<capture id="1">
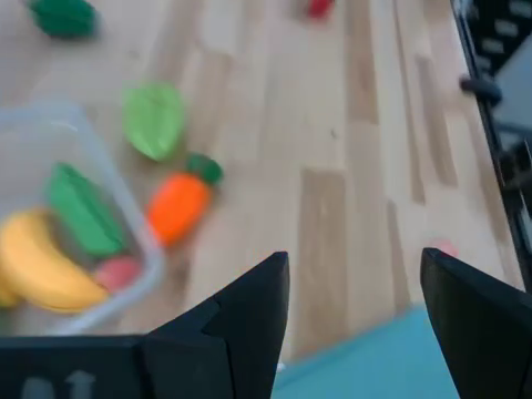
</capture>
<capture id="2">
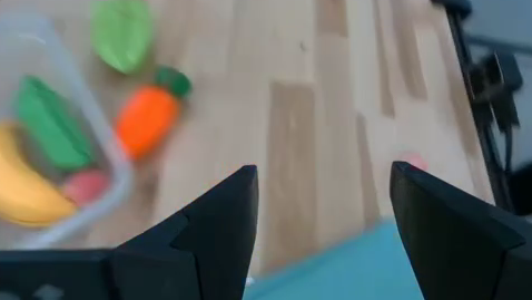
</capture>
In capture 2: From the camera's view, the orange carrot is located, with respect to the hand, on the left.
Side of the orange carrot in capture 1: left.
